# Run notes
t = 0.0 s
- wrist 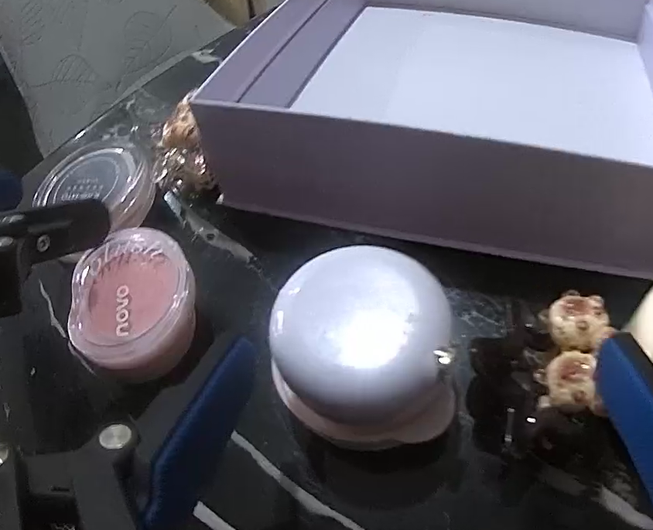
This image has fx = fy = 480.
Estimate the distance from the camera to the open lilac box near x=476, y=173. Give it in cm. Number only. 15.4
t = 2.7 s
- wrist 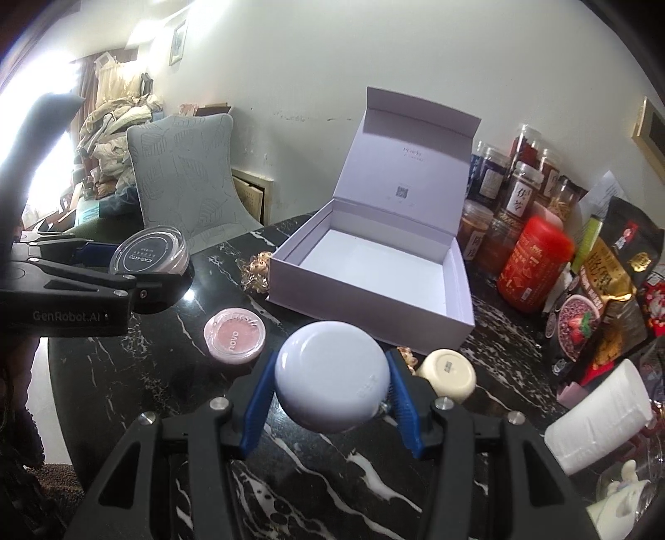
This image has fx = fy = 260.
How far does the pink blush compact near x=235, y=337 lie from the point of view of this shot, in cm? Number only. 20.4
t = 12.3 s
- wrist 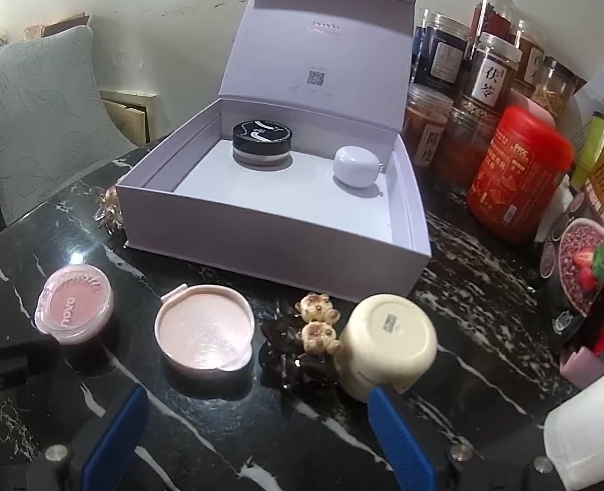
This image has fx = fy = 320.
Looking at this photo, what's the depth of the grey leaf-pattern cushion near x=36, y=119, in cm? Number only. 57.3
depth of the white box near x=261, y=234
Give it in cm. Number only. 20.6
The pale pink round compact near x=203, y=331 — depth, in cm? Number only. 17.1
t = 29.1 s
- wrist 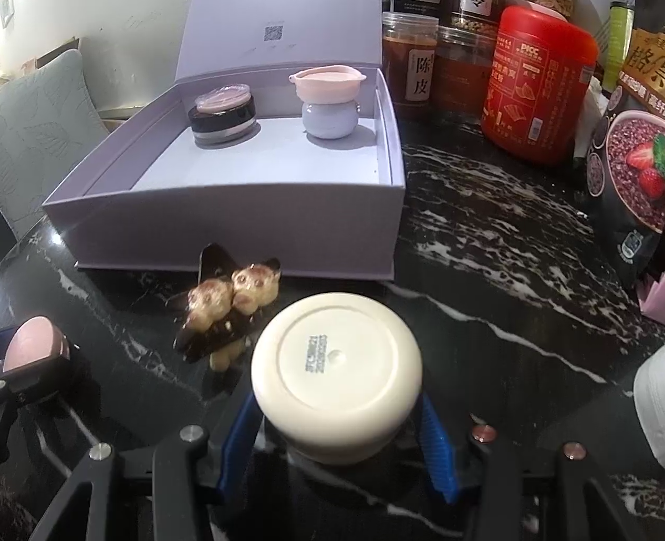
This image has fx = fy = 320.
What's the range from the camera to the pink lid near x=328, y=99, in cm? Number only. 23.8
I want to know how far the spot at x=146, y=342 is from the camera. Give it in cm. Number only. 14.7
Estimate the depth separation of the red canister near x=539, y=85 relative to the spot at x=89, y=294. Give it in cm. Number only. 3.8
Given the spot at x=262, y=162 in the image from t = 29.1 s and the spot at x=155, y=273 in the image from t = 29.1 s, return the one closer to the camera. spot at x=155, y=273 in the image from t = 29.1 s
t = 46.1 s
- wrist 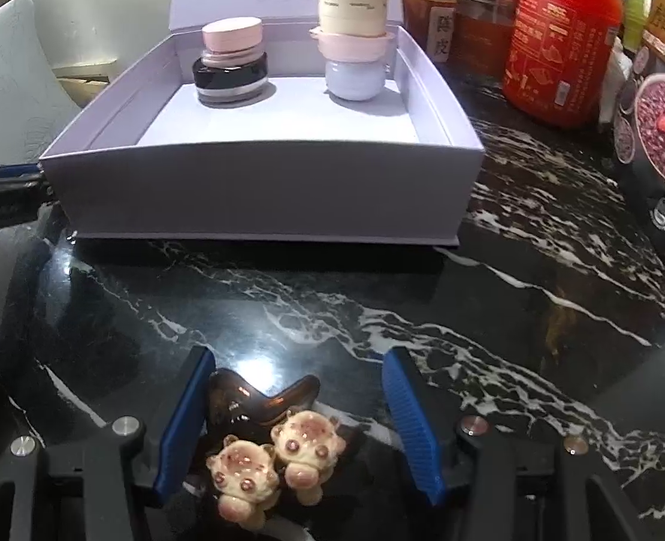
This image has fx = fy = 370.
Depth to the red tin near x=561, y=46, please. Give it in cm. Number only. 22.5
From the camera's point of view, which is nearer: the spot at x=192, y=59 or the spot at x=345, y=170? spot at x=345, y=170
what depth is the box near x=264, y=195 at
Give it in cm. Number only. 16.2
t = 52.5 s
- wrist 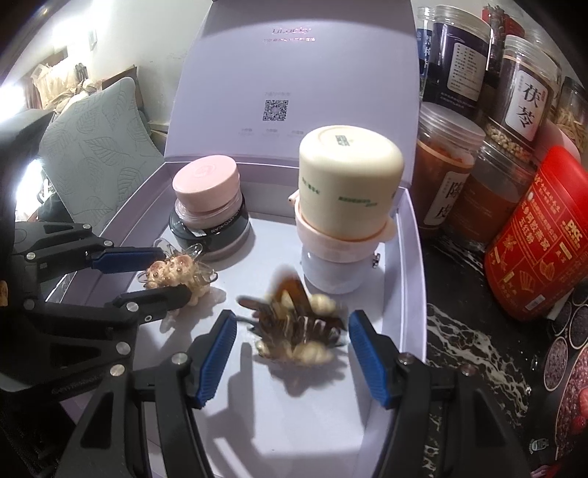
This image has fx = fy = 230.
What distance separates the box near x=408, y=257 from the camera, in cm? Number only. 12.5
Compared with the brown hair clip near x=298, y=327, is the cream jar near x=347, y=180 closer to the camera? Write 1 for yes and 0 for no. 1
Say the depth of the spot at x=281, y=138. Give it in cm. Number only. 15.6
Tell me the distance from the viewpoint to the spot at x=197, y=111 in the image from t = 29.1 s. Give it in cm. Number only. 26.4
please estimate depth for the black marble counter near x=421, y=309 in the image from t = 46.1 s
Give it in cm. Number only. 16.3
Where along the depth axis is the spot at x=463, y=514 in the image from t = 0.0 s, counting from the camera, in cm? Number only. 13.1
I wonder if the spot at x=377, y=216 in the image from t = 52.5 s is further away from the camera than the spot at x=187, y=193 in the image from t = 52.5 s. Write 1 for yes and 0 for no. 0
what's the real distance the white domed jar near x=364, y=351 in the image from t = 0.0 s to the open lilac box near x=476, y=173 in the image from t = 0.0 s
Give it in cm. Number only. 7.8
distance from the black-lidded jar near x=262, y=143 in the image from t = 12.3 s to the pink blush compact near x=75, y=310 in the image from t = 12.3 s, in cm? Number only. 24.5
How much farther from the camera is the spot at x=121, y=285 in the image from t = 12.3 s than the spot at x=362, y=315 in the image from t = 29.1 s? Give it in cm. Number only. 10.6
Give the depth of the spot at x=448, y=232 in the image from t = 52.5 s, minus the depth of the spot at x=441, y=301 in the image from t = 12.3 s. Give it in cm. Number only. -6.1
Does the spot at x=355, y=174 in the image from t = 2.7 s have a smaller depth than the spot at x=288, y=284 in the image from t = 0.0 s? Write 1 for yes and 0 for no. 0
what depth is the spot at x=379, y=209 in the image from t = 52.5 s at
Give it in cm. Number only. 9.9
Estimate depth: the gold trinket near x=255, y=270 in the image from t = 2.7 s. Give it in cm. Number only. 27.1
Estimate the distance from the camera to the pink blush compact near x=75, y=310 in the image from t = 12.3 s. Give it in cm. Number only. 15.0
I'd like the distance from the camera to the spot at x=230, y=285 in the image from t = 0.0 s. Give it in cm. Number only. 19.7
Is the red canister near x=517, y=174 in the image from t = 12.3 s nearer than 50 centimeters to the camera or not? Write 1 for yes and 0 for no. 1
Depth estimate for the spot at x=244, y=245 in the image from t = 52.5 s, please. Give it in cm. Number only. 18.7
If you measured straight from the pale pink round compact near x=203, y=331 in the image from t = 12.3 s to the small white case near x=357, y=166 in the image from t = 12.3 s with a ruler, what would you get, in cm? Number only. 22.9
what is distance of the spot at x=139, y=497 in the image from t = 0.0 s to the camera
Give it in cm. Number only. 6.9
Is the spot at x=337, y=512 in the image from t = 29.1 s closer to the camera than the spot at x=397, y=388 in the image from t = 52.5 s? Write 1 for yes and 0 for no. 0
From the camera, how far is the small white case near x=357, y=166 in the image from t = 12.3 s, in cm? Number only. 32.2
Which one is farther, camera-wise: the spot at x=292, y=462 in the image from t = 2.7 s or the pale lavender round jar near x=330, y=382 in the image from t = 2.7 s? spot at x=292, y=462 in the image from t = 2.7 s
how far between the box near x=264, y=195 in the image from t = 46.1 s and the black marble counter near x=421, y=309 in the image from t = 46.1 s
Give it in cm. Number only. 8.8
